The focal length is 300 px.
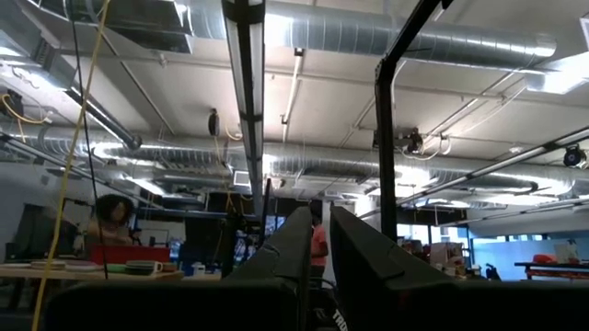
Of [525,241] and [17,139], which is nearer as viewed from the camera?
[17,139]

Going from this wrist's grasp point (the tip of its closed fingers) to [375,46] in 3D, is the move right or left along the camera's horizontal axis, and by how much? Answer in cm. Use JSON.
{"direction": "right", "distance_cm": 53.6}

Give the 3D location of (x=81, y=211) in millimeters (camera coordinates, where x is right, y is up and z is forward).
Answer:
(-3626, -719, 4975)

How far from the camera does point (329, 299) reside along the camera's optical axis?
606mm

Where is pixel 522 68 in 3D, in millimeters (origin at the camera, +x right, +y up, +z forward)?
(1684, 747, 2208)

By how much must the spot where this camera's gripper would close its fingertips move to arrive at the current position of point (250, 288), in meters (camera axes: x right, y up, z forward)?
(-0.016, 0.005, -0.074)

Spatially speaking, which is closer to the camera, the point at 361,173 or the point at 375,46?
the point at 375,46

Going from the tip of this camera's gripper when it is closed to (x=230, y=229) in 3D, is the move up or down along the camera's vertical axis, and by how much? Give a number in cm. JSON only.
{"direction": "down", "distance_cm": 26.6}

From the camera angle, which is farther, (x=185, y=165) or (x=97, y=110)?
(x=185, y=165)

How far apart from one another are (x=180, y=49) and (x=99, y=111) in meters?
2.288

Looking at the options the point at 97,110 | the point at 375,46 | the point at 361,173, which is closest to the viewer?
the point at 375,46

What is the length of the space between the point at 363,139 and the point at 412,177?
110.8cm

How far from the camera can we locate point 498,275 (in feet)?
16.067

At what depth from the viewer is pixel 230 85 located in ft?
11.591

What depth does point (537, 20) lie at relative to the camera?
2.373 meters

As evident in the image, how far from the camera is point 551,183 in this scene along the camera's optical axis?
488.5cm

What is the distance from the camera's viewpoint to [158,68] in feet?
11.037

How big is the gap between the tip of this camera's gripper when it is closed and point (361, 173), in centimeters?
499.3

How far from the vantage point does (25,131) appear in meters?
4.252

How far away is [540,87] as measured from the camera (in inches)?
98.69

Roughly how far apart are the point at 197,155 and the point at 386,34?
371.7cm

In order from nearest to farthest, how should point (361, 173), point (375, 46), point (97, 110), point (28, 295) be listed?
point (375, 46) < point (28, 295) < point (97, 110) < point (361, 173)

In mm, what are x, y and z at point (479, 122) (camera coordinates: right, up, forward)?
(2372, 592, 3843)

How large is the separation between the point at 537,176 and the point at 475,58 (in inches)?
154.01

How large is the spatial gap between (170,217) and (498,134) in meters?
5.705

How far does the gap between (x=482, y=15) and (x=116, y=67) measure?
146.68 inches

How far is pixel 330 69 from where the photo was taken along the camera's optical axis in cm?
315.6
